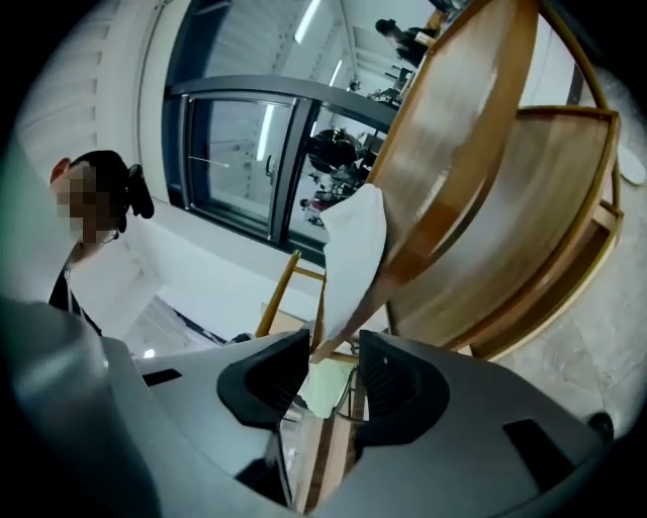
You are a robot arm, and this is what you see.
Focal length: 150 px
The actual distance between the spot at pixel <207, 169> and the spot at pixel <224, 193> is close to 23.9cm.
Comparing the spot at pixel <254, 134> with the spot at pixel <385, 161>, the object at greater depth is the spot at pixel <254, 134>.
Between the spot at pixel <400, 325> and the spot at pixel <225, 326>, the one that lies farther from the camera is the spot at pixel <225, 326>.
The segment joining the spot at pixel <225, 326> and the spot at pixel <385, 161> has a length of 234.0cm.
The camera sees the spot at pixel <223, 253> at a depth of 83.9cm.
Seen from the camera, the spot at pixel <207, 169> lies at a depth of 86.3cm.
